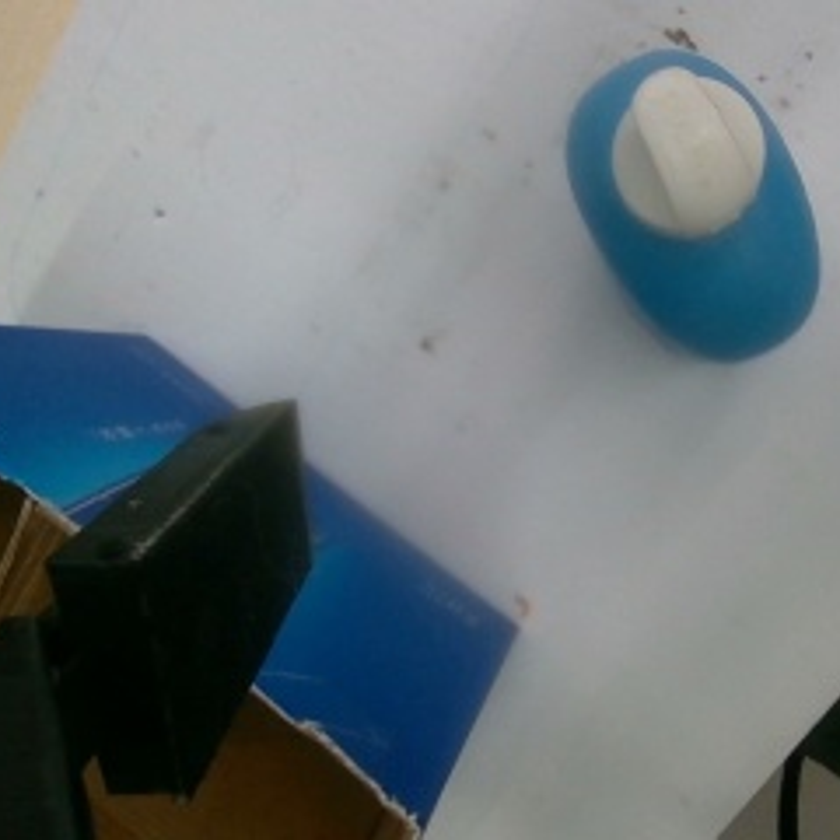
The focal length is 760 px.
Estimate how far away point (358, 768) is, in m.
0.222
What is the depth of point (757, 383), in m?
0.348
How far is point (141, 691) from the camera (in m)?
0.071
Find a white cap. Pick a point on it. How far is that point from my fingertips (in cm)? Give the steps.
Where the fingertips would meet: at (590, 471), depth ≈ 11.4 cm
White cap: at (687, 145), depth ≈ 15.4 cm
Forward = object depth - fingertip depth = 15.4 - 11.4 = 4.0 cm
Right of the fingertips ≈ 2.3 cm
Down from the fingertips ≈ -6.4 cm
Straight-line distance = √(forward² + right² + down²) = √(4.0² + 2.3² + (-6.4)²) = 7.9 cm
